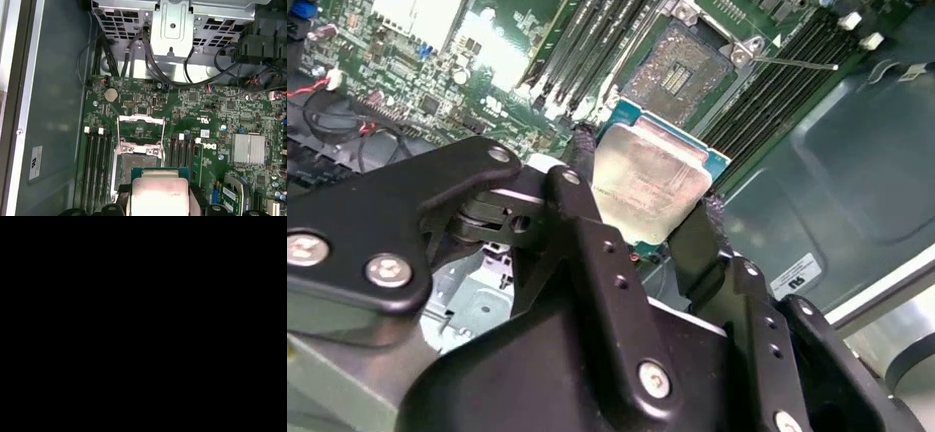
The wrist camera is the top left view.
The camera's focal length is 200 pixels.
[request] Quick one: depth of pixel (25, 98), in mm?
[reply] Somewhere near 157 mm.
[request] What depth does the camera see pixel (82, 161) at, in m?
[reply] Around 0.298 m.
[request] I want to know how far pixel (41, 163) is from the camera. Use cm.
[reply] About 20.1 cm.
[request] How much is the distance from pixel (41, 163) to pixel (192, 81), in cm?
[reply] Around 23.6 cm, point to point.
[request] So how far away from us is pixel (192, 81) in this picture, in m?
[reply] About 0.317 m from the camera.
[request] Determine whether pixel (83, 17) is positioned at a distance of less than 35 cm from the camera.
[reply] yes
